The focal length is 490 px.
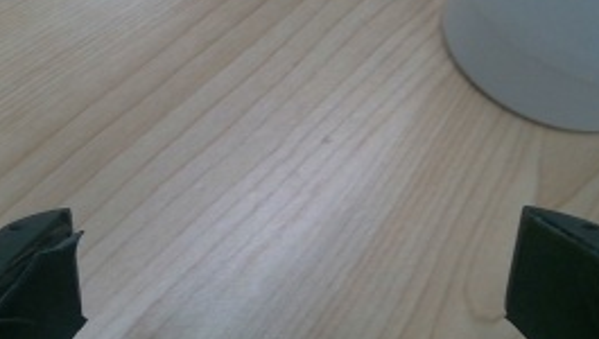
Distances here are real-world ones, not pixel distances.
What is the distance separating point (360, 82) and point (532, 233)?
0.320 ft

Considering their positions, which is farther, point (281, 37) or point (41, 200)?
point (281, 37)

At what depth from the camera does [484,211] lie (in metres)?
0.159

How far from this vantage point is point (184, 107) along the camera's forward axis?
0.537 feet

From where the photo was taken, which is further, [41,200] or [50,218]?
[41,200]

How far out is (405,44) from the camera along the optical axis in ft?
0.622

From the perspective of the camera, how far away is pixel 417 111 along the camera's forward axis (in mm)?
175

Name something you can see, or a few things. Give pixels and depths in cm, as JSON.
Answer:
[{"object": "cylinder", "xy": [591, 21], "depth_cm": 14.5}]

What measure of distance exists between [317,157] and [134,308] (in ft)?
0.240

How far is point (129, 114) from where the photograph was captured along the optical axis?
15.9 centimetres

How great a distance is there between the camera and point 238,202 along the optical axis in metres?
0.149

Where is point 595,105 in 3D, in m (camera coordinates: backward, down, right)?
(-0.167, -0.020, 0.092)

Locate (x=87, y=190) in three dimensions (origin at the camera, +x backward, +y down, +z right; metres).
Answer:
(-0.144, 0.006, -0.065)

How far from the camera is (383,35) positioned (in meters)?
0.191

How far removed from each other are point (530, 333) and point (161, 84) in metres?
0.130

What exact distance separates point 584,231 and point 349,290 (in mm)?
68

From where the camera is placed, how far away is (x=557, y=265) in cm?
8.7

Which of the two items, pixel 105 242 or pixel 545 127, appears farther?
pixel 545 127
